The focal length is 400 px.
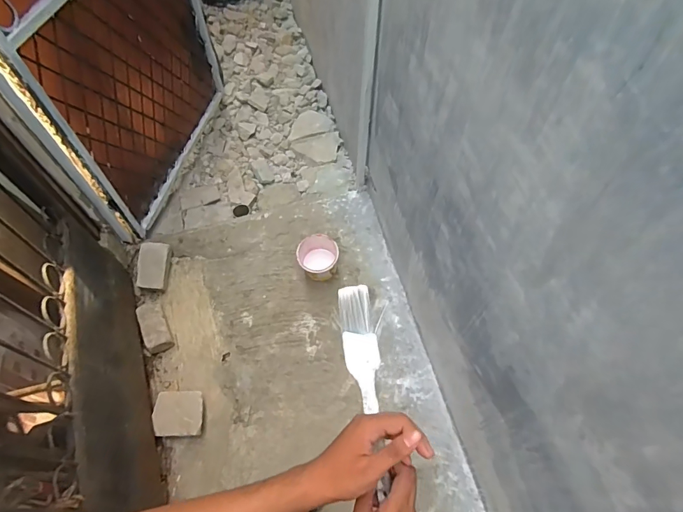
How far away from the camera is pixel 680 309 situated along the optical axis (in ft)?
1.71

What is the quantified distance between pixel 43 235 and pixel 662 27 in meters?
1.37

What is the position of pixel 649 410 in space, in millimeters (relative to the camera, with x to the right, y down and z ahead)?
(436, 220, 604)

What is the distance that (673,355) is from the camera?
54.6 centimetres

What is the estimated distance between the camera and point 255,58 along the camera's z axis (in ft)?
8.00

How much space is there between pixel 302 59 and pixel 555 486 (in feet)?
7.67

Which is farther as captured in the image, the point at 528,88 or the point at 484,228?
the point at 484,228

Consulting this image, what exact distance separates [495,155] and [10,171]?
1.27 metres

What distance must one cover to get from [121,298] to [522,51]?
1.46 meters

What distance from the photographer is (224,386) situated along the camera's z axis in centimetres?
148.6

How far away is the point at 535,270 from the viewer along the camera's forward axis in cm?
78.1

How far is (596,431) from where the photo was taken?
0.73 metres

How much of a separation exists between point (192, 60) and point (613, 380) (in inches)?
76.83

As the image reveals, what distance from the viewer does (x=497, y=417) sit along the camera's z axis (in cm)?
108.2

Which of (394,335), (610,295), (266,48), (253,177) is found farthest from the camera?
(266,48)

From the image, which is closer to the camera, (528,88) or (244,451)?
(528,88)

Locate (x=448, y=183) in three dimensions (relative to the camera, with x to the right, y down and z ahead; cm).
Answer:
(27.1, -18.8, 106.1)

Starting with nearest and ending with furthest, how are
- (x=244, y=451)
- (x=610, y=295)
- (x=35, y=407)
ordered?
(x=610, y=295) < (x=35, y=407) < (x=244, y=451)

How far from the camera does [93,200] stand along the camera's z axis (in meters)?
1.42

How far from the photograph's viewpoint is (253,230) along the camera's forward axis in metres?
1.75

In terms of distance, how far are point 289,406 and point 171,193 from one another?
1.16 meters

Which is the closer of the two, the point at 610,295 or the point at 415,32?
the point at 610,295

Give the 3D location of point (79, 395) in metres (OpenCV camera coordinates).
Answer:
(-0.655, 0.347, 0.969)
